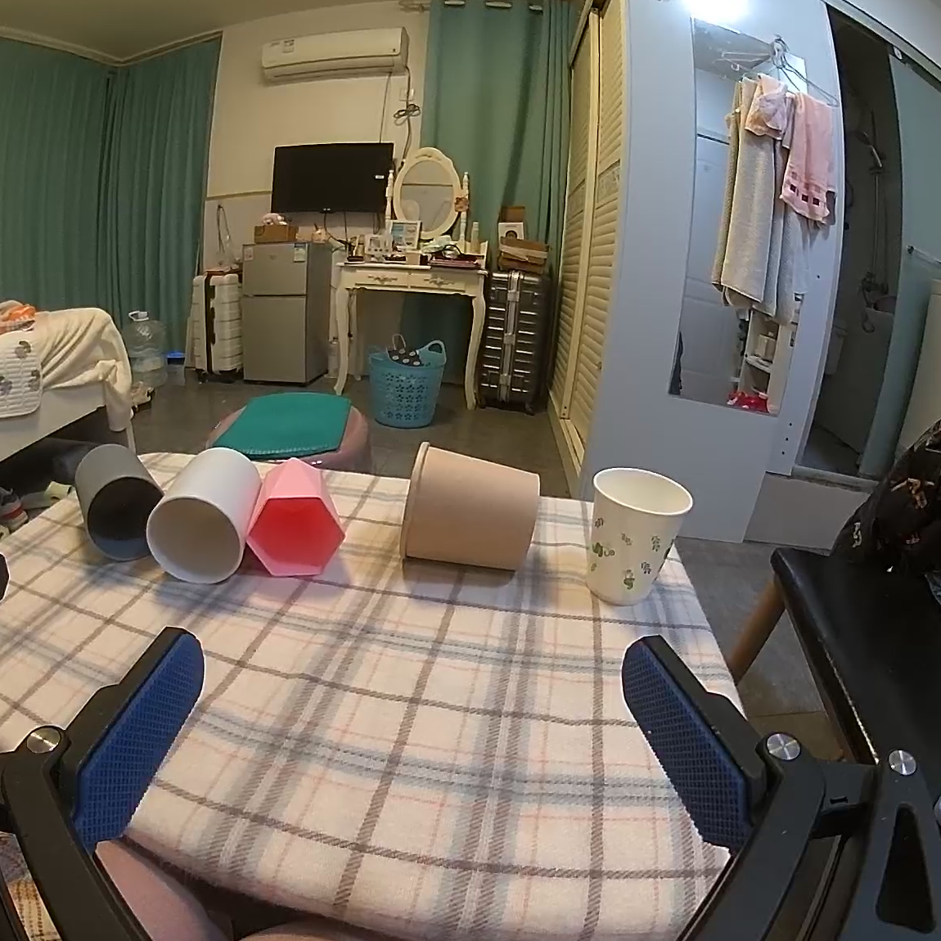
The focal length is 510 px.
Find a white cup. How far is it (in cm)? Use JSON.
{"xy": [622, 557], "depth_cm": 31.9}
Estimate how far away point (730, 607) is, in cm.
113.8
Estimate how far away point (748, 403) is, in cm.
126.6
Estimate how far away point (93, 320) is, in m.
1.410
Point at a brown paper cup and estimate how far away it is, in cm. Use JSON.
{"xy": [472, 512], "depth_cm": 33.5}
